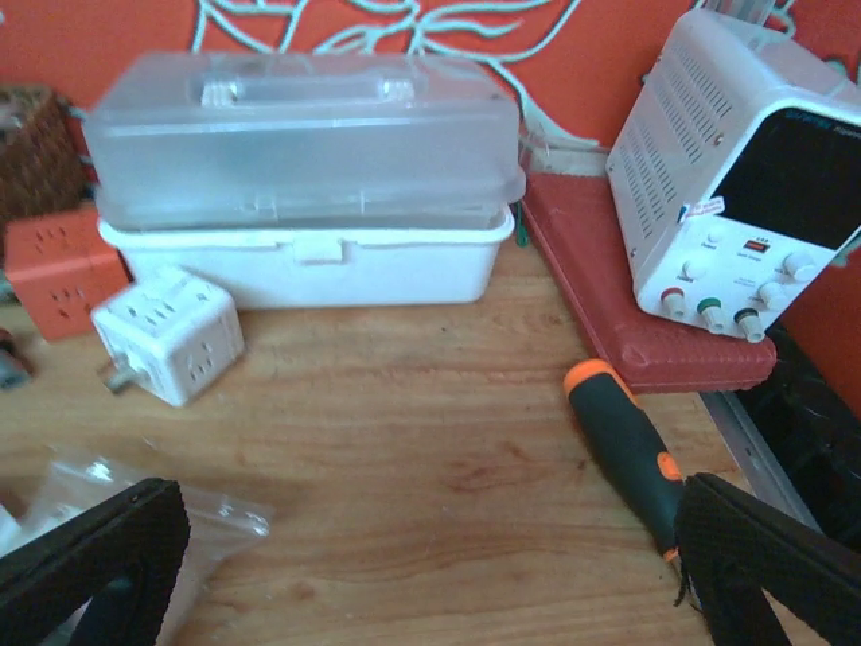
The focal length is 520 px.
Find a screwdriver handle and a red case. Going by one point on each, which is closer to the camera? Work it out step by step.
Screwdriver handle: at (628, 451), depth ≈ 28.9 cm
Red case: at (659, 355), depth ≈ 32.9 cm
Compare the depths: 28.9 < 32.9
Closer to the camera: screwdriver handle
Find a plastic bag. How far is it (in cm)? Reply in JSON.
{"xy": [229, 525], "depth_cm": 24.3}
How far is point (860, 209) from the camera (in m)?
0.278
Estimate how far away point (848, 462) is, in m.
0.315
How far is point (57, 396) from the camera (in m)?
0.314
